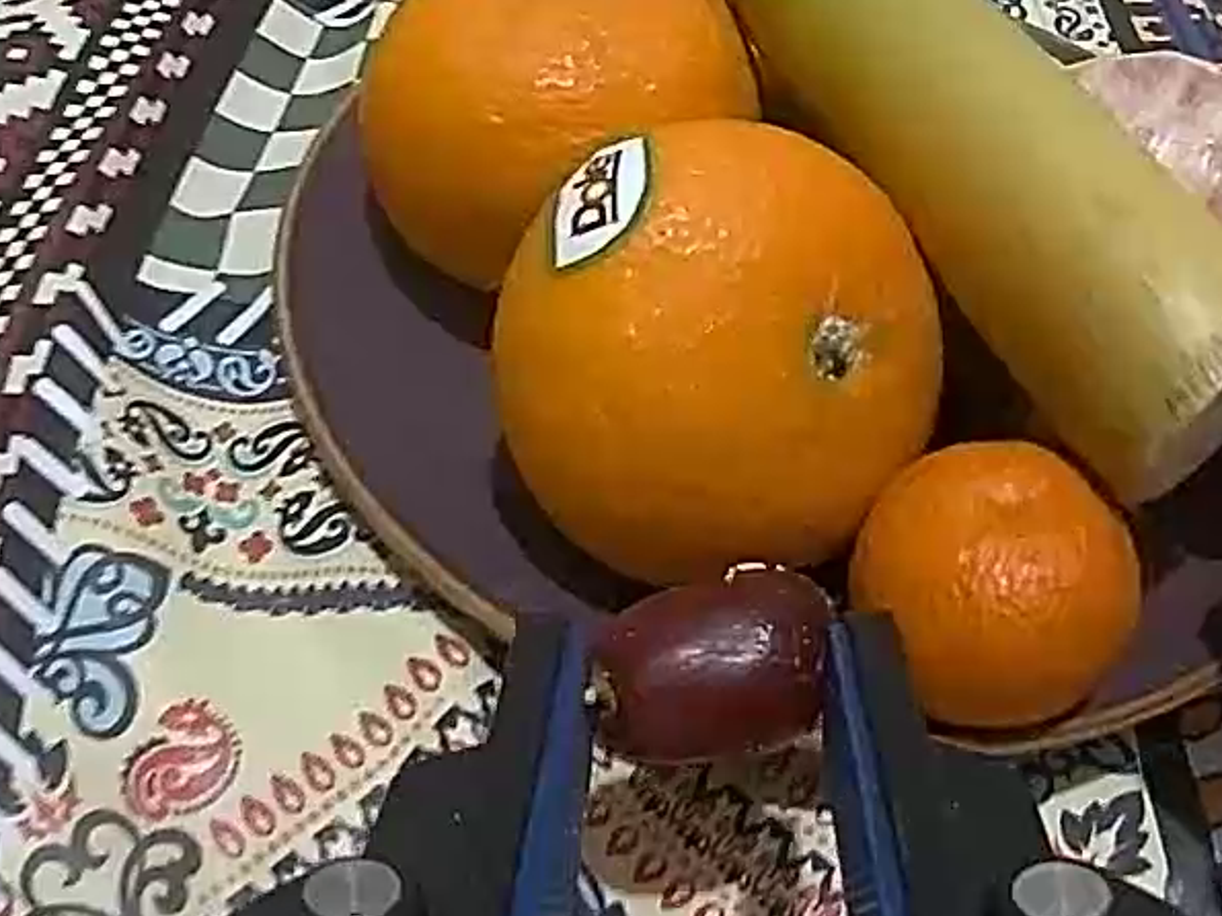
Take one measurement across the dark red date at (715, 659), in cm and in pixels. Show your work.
True size: about 1.8 cm
Edge pixels: (698, 586), (739, 757)
Size in pixels = sqrt((739 - 698)^2 + (757 - 586)^2) = 176 px
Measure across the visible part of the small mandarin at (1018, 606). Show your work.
True size: about 3.8 cm
Edge pixels: (920, 456), (1082, 704)
Size in pixels = sqrt((1082 - 920)^2 + (704 - 456)^2) = 296 px
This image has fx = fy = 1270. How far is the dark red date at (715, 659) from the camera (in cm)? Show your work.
Depth = focal length * true size / size in pixels = 1270 * 1.8 / 176 = 13.0 cm
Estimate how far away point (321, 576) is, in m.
0.172
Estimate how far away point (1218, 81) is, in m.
0.214
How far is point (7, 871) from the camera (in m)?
0.135
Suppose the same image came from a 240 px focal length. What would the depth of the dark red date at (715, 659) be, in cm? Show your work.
Depth = focal length * true size / size in pixels = 240 * 1.8 / 176 = 2.5 cm
